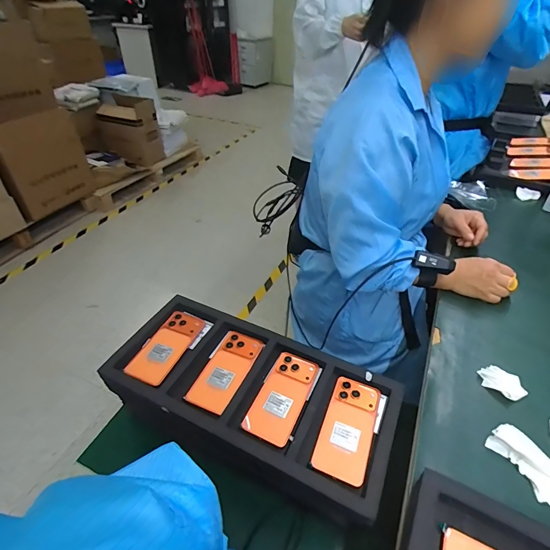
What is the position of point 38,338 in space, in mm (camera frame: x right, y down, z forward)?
(-1024, 276, 1491)

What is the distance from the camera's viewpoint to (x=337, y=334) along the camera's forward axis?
0.86 meters

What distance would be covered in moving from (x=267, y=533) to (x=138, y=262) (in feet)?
5.65

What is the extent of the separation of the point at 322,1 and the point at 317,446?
142.3 cm

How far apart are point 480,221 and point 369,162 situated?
37.8 cm

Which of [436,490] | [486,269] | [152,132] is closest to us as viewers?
[436,490]

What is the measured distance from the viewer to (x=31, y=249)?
1822 mm

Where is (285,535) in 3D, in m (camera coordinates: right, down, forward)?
(0.018, 0.426, 0.565)

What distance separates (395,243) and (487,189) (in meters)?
0.56

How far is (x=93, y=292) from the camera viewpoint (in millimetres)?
1740

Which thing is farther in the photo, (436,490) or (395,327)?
(395,327)

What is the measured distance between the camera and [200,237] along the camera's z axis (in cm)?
227.1

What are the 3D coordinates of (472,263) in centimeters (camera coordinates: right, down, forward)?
(37.2, -2.1, 65.0)

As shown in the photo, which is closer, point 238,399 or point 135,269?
point 238,399

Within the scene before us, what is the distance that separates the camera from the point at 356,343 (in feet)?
2.80

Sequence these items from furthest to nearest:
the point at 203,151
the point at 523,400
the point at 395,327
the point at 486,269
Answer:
the point at 203,151 > the point at 395,327 > the point at 486,269 > the point at 523,400

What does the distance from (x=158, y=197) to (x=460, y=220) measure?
6.772 ft

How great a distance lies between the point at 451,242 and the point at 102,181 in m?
2.05

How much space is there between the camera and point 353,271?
0.66 m

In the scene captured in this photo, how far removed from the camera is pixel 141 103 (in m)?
2.16

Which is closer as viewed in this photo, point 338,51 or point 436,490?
point 436,490

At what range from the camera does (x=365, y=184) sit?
1.905 ft

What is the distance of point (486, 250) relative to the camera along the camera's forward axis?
0.83 meters
